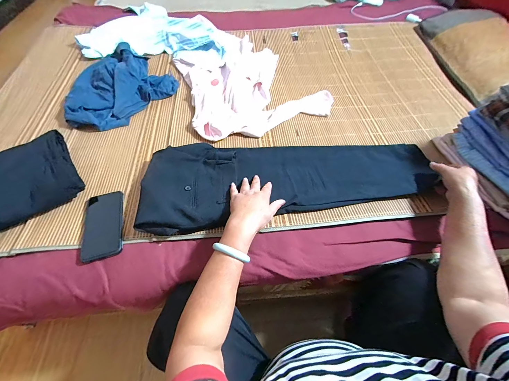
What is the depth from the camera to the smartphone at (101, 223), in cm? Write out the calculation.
Edge pixels: (103, 194), (100, 259)
Real size parallel to the image plane ~ 14.5 cm
Size in the image = sqrt((103 - 100)**2 + (259 - 194)**2) = 65 px
Focal length ~ 220 px
Distance = focal length * real size / size in the image = 220 * 14.5 / 65 = 49.1 cm
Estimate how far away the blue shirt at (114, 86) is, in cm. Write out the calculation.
Edge pixels: (65, 120), (148, 58)
Real size parallel to the image plane ~ 33.8 cm
Size in the image = sqrt((148 - 65)**2 + (120 - 58)**2) = 104 px
Distance = focal length * real size / size in the image = 220 * 33.8 / 104 = 71.5 cm
